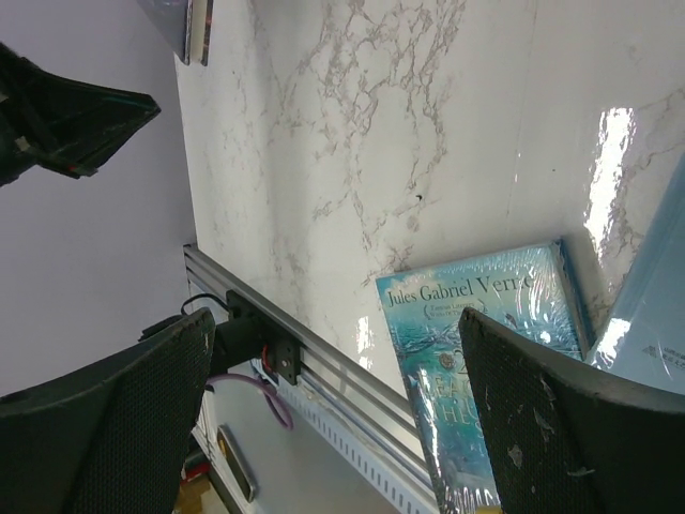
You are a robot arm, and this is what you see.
Prompt: From where this photo was taken, how far away is the spot at x=562, y=160?
Response: about 23.2cm

Prompt: How far apart, point to point, are the spot at x=364, y=141 and the spot at x=440, y=257?
Response: about 11.8cm

Prompt: Tell me how far into the scene the spot at x=442, y=493 sits, measured from the camera.
Response: about 33.3cm

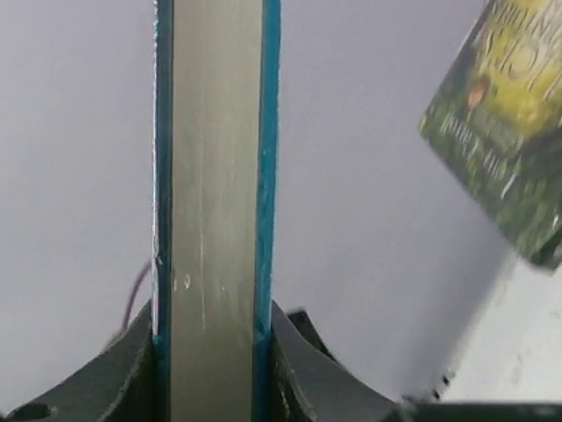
Prompt: From where this photo was taken, how far away is the spot at x=163, y=387?
Response: about 10.1cm

Prompt: How far apart, point to point, are the spot at x=456, y=211 and the spot at x=101, y=231?
Response: about 51.1cm

Prompt: Tell me how far into the scene the spot at x=165, y=165 sits, measured from the camera.
Response: about 9.7cm

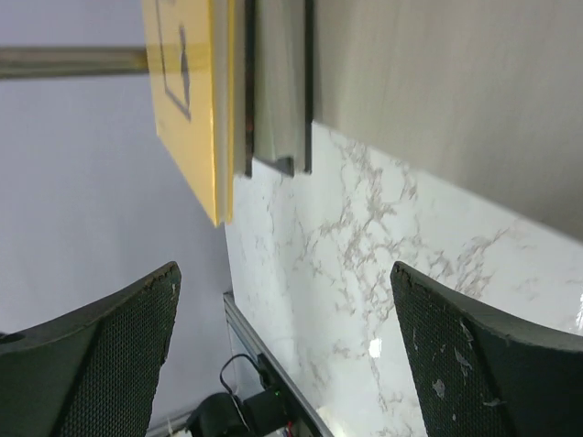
Prompt: From where this photo was taken, how far away is the spot at x=269, y=30?
Response: about 18.8cm

Prompt: How far apart, point to point, are the spot at x=462, y=81 and the spot at x=135, y=153?
Response: about 64.3cm

Prompt: Tell me how far into the scene the spot at x=462, y=81 sits, measured from the camera.
Response: about 13.5cm

